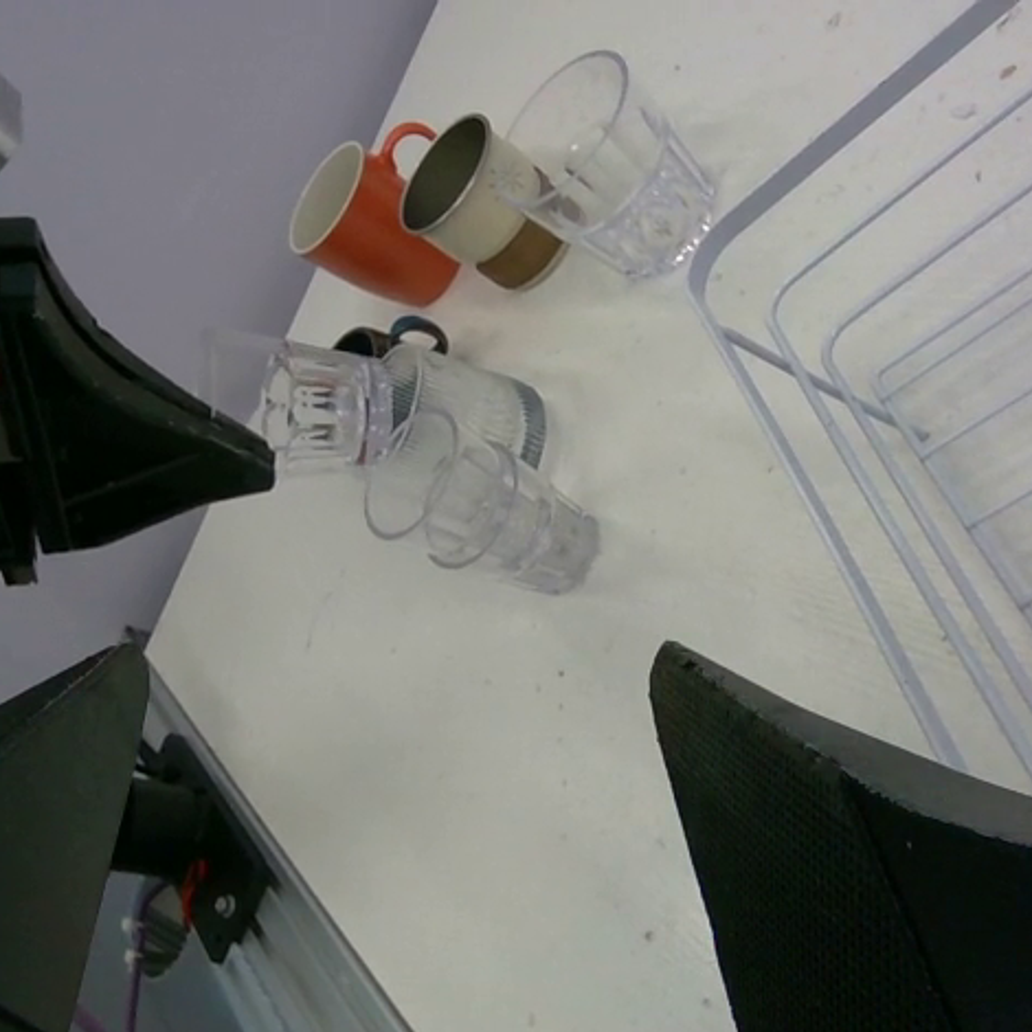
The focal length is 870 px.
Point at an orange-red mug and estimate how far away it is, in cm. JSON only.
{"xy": [367, 220], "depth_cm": 55.9}
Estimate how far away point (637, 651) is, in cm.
38.7
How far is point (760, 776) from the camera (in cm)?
10.4
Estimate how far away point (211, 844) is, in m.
0.58
